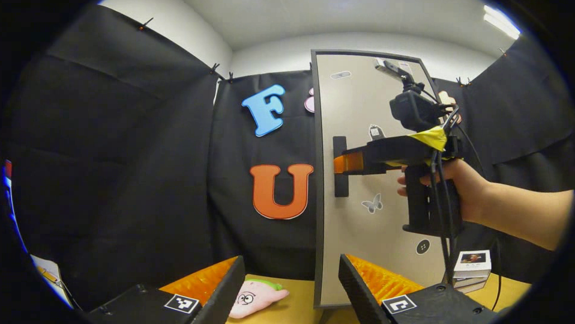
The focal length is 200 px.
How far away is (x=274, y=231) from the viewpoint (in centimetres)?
81.7

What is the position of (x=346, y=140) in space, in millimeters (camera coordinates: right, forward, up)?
(123, 389, 53)

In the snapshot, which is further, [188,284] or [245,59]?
[245,59]

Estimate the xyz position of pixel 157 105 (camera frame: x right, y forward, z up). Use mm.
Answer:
(-570, 668, 289)

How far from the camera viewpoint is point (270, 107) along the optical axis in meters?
0.991

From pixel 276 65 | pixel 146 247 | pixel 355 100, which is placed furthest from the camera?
pixel 276 65

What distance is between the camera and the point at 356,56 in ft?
1.544

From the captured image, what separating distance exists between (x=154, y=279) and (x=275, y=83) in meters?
1.299

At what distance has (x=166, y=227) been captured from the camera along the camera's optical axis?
25.70 inches

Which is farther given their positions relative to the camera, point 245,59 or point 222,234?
point 245,59

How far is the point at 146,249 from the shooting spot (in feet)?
1.787

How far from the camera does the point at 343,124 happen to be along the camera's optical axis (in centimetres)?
42.0

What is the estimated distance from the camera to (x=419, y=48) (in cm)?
120.6

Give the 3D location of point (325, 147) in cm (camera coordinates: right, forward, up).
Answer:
(8.3, 41.5, 3.7)

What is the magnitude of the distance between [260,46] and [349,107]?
68.73 inches

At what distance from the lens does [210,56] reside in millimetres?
1357

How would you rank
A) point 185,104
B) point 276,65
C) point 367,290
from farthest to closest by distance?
1. point 276,65
2. point 185,104
3. point 367,290

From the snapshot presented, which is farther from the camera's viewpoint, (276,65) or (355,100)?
(276,65)

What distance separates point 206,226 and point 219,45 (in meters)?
1.775

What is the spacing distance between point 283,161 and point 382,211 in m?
0.588

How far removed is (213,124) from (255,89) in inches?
12.94

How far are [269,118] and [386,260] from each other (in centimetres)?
87.6

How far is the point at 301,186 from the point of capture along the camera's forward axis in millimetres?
841
